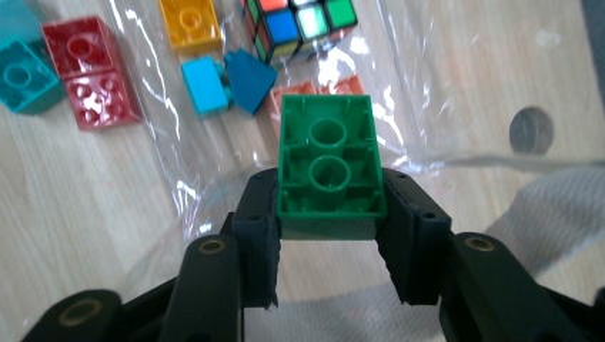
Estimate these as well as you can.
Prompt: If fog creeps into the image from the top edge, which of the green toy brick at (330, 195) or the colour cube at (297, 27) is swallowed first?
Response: The colour cube

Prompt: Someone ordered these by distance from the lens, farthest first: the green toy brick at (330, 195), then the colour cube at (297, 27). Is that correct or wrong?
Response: Wrong

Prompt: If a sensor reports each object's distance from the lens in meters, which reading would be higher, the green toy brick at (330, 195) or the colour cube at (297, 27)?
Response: The colour cube

